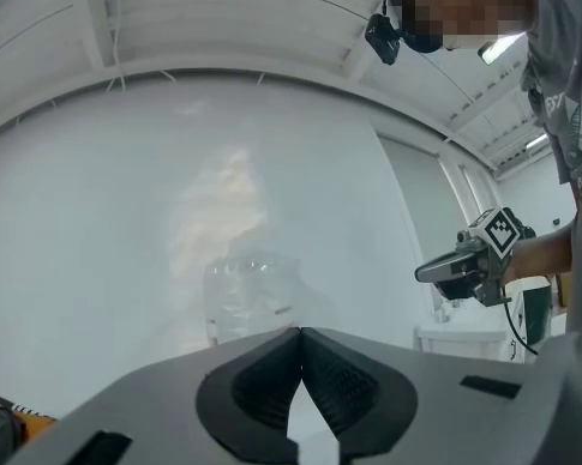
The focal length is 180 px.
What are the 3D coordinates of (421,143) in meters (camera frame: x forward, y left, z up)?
(1.514, -1.338, 0.946)

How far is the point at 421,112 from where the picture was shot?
1383mm

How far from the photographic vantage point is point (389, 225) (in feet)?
3.141

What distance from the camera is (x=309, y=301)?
70.1 centimetres

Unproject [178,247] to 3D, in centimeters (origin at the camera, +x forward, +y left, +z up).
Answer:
(64.0, 43.5, -5.5)

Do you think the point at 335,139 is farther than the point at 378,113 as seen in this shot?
No

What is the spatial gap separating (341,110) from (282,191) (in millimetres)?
906

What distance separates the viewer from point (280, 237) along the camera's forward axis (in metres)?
0.760

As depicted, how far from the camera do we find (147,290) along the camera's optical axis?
0.558m

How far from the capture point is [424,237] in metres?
1.178

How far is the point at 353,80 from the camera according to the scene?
1080 mm

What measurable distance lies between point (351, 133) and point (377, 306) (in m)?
1.101

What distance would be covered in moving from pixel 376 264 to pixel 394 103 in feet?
4.615

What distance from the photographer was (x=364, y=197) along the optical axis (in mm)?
965

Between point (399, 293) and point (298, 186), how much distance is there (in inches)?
30.17

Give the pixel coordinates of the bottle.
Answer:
[245, 299]

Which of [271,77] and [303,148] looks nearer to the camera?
[303,148]

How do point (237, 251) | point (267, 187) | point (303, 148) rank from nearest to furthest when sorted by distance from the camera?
point (237, 251), point (267, 187), point (303, 148)
